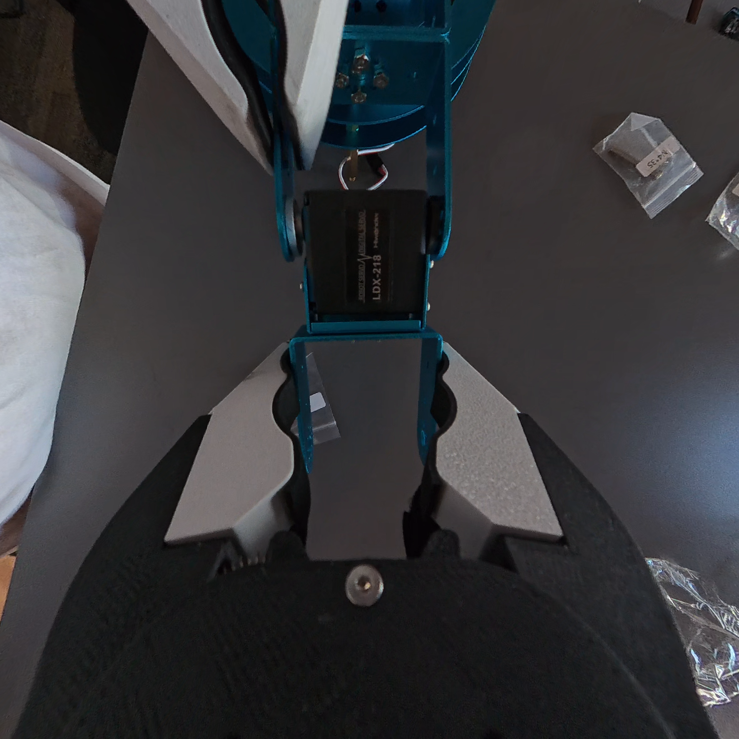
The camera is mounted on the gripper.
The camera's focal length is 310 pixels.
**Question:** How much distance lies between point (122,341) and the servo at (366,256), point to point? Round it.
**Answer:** 7 in

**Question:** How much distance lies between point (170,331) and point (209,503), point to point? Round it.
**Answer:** 7 in

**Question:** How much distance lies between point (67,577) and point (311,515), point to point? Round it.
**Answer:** 6 in

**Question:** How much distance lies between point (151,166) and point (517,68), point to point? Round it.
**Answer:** 9 in

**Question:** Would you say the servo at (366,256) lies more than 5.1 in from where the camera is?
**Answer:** no

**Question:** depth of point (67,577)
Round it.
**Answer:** 8 in

